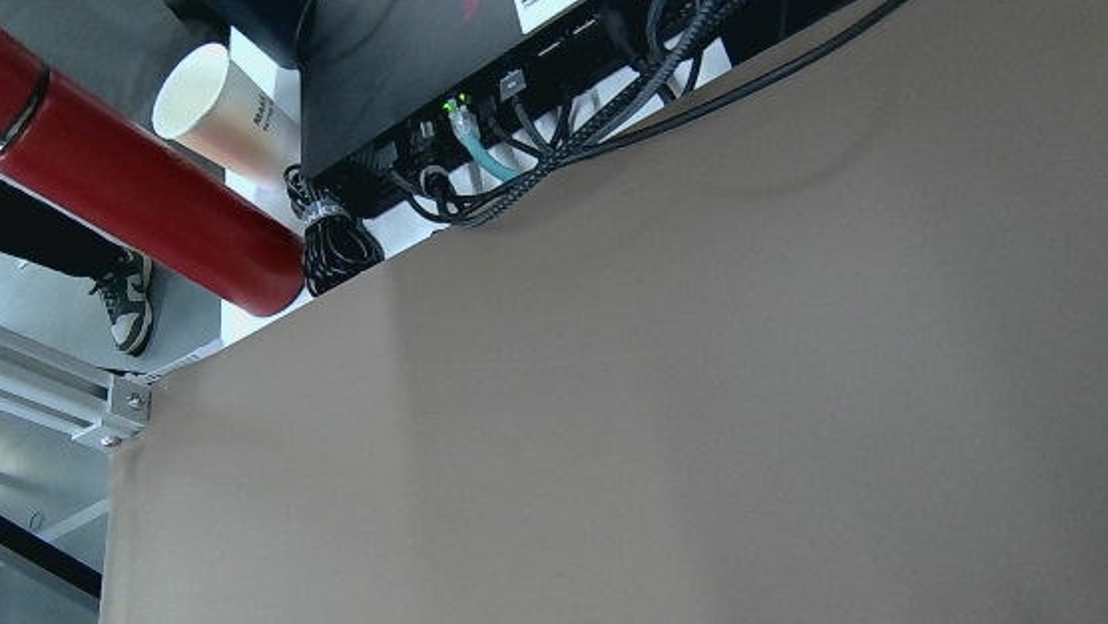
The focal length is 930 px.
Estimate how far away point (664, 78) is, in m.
0.337
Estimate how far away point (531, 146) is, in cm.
51.7
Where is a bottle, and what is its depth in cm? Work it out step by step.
Pixel: (120, 180)
Edge pixels: (92, 222), (150, 133)
Span in the image = √((150 - 92)² + (222 - 133)²) = 106 px
Actual span ≈ 5.9 cm
Depth = focal length × actual span / span in the image = 930 × 5.9 / 106 = 51.8 cm
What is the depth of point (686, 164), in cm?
38.8
